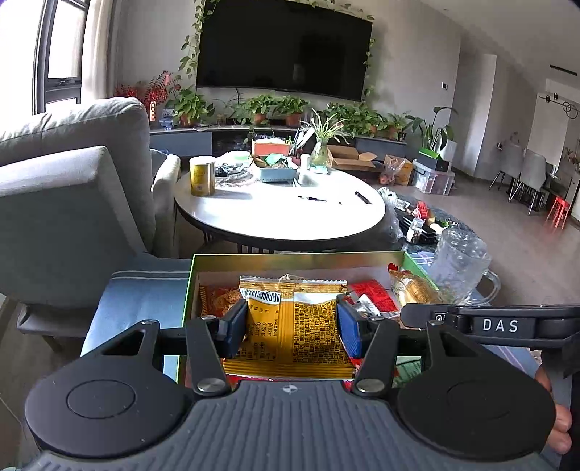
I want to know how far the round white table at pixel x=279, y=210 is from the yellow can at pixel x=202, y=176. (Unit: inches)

About 10.2 inches, straight-line.

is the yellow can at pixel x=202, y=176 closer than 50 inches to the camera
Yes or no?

yes

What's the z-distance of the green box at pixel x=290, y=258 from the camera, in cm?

The green box at pixel x=290, y=258 sits about 30.5 centimetres away.

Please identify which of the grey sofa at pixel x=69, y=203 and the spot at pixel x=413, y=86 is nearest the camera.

The closer one is the grey sofa at pixel x=69, y=203.

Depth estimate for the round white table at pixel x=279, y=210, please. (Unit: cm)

It's about 76.0 centimetres away.

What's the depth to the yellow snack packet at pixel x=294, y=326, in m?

Approximately 0.128 metres.

